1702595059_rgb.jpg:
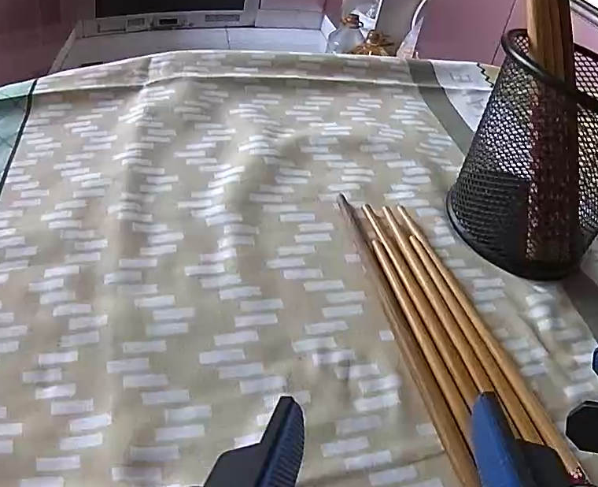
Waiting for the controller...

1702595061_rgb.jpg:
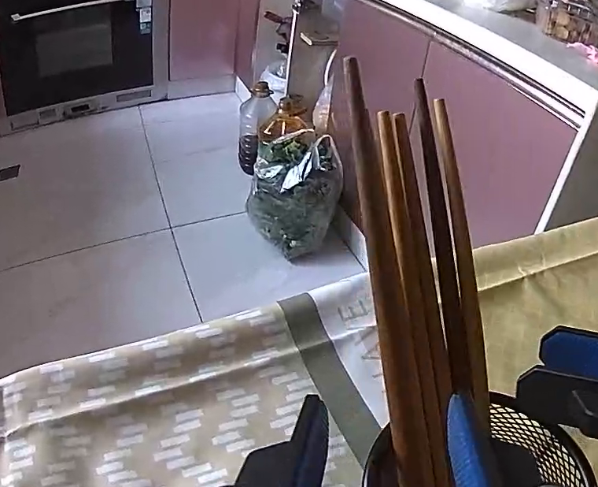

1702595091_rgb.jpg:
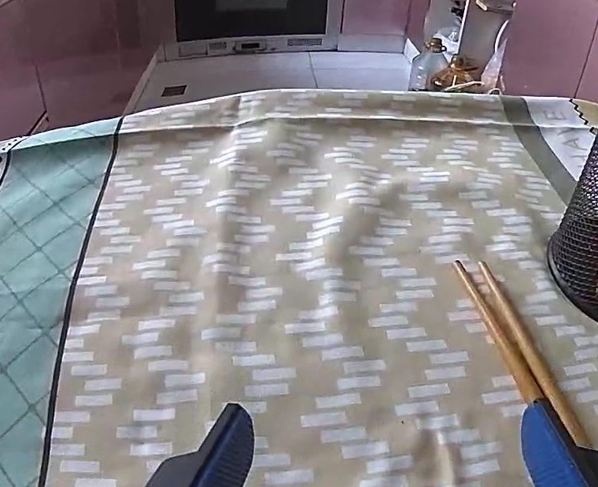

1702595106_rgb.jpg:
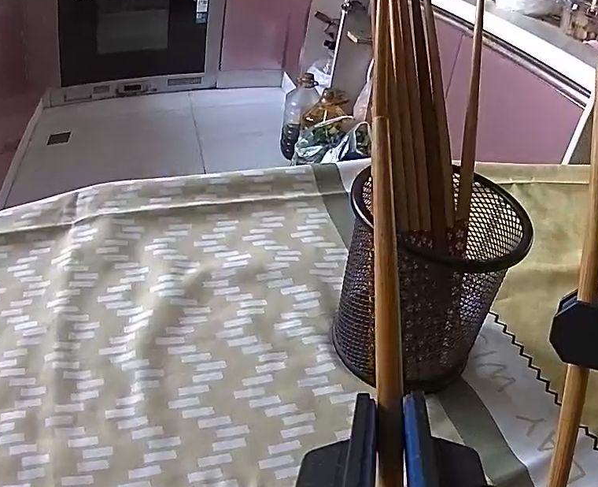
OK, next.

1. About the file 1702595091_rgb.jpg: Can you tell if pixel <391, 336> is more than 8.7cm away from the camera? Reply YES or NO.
YES.
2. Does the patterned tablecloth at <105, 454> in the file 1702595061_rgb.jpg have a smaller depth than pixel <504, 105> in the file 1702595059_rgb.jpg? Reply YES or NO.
NO.
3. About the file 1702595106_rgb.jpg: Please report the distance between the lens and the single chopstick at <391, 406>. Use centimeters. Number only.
11.1
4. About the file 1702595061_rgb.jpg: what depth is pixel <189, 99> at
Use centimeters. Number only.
229.3
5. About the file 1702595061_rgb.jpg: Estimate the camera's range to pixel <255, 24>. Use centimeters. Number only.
198.7
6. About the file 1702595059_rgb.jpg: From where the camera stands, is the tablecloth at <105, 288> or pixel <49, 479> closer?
pixel <49, 479>
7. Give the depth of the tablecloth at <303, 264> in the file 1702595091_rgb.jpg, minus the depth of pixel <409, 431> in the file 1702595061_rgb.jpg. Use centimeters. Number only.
7.0
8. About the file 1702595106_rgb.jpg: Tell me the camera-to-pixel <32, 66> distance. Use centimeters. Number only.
199.8
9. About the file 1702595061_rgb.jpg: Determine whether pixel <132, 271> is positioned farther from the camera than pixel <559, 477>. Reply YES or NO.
YES.
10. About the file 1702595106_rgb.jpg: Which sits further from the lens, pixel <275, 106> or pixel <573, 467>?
pixel <275, 106>
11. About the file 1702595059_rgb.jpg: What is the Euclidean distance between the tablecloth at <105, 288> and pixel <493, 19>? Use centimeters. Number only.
114.3
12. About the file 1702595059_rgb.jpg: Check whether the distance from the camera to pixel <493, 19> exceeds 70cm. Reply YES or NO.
YES.
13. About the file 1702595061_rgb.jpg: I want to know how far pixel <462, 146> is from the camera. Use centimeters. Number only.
89.8
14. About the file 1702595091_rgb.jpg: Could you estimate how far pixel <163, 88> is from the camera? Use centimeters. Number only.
205.8
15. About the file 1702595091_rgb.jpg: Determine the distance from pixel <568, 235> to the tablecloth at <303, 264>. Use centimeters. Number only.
12.7
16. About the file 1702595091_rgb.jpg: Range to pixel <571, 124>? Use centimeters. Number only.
32.6
